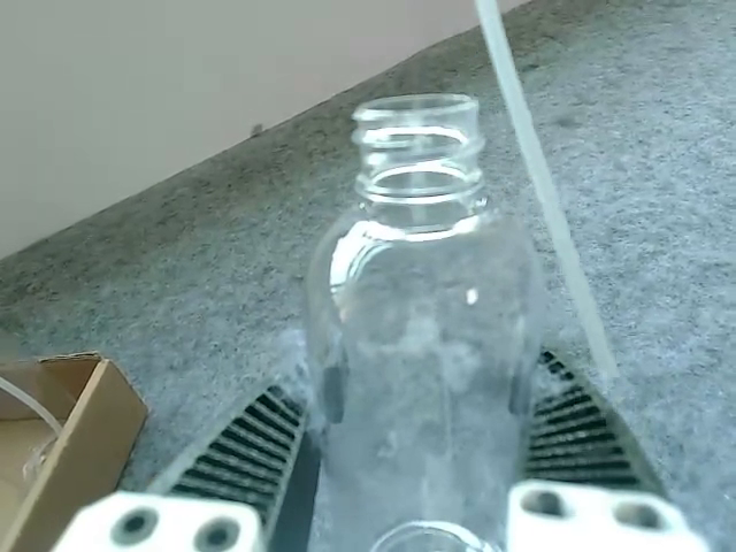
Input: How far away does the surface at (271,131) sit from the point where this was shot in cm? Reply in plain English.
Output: The camera is 47.0 cm from the surface at (271,131).
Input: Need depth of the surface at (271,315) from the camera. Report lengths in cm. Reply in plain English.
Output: Close to 29.6 cm.
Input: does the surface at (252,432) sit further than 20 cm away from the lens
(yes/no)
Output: no
